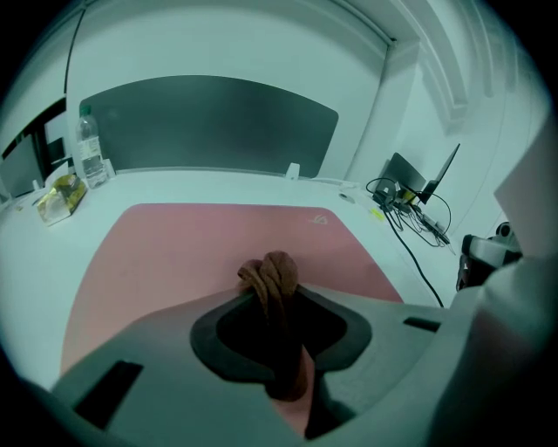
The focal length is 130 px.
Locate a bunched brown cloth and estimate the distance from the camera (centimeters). [272, 275], 9.5 cm
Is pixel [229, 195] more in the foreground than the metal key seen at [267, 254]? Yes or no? can't see any metal key
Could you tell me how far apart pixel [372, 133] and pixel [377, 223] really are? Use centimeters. 65.0
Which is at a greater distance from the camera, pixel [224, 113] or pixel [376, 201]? pixel [376, 201]
